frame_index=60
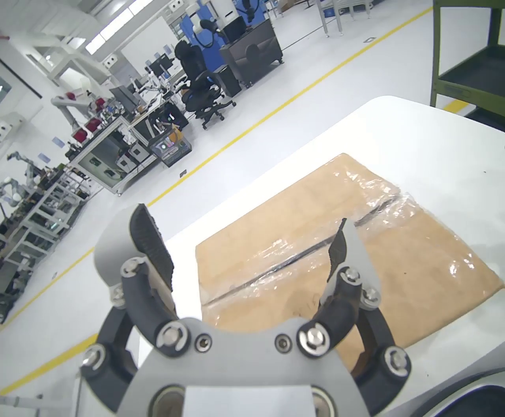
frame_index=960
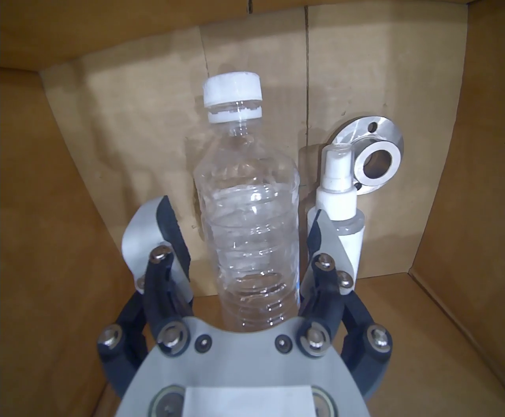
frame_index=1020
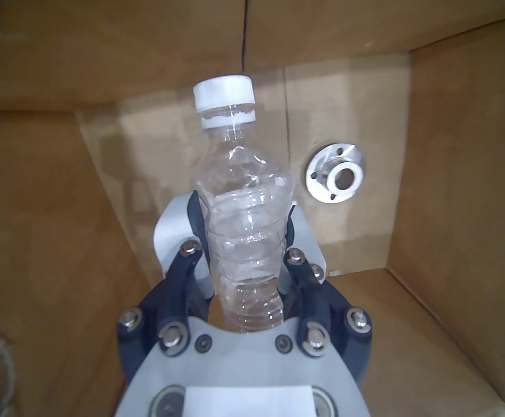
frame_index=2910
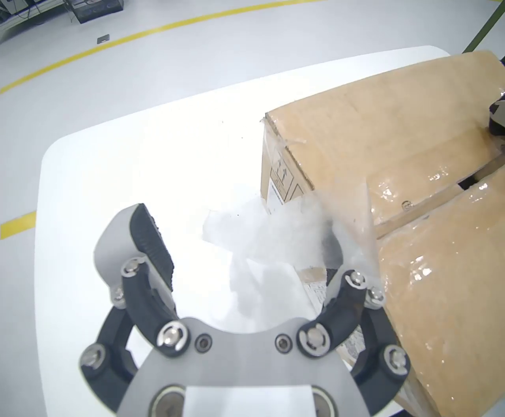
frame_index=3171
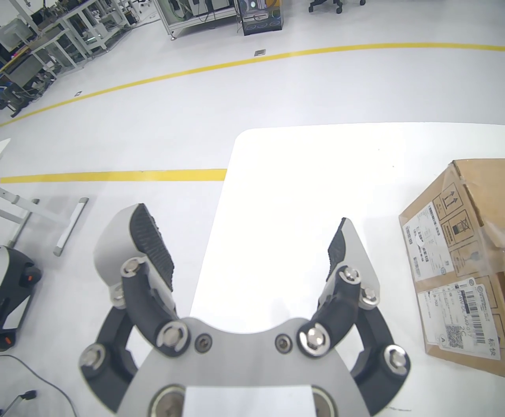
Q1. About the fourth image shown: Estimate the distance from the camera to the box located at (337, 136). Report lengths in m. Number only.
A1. 0.15

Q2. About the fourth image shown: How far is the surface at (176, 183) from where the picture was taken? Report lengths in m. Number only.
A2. 0.32

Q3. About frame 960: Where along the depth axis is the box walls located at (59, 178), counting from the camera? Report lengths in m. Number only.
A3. 0.13

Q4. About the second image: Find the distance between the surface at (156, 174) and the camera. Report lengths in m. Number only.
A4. 0.15

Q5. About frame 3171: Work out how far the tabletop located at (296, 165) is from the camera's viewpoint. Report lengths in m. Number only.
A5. 0.46

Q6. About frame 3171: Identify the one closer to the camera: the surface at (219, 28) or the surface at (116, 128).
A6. surface at (116, 128)

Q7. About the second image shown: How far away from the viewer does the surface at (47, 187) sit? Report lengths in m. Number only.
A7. 0.12

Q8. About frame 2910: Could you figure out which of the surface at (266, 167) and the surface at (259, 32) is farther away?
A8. surface at (259, 32)

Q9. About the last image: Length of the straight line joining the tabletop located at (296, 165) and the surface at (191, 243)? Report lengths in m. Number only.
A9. 0.84

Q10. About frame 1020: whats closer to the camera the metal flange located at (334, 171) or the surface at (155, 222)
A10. metal flange located at (334, 171)

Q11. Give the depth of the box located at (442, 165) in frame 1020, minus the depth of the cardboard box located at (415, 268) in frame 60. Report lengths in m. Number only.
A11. -0.03

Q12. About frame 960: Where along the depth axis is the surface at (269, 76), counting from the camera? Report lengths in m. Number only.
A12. 0.12

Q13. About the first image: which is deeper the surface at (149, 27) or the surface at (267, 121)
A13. surface at (149, 27)

